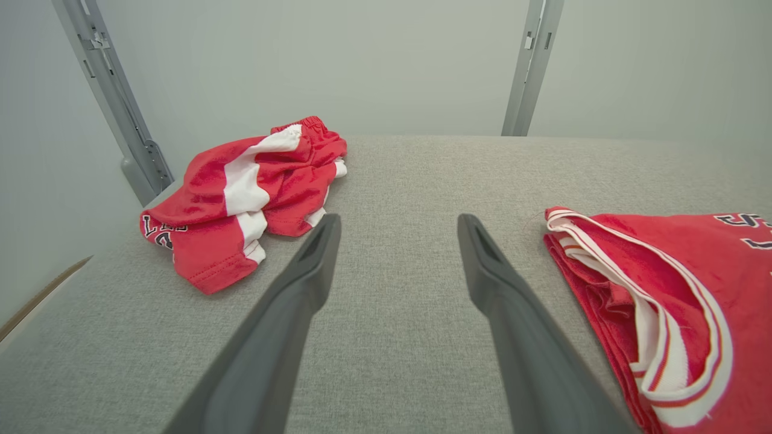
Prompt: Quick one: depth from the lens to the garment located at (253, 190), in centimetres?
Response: 25.9 centimetres

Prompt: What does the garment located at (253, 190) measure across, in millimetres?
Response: 98 millimetres

